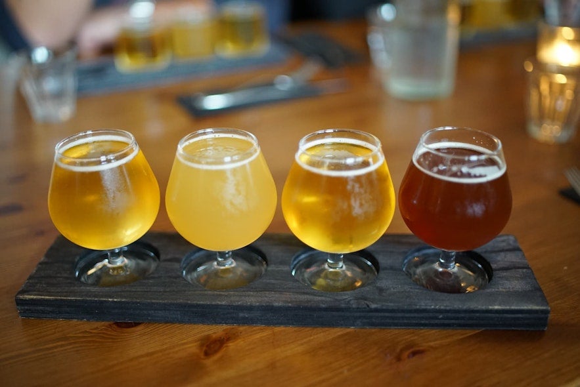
The camera depth at the water glass near (49,82) is 34.1 in.
Seen from the camera, the dark wooden serving board lies at a depth of 22.2 in.
The camera is separated from the pale golden beer near (337,206) by 21.7 in.
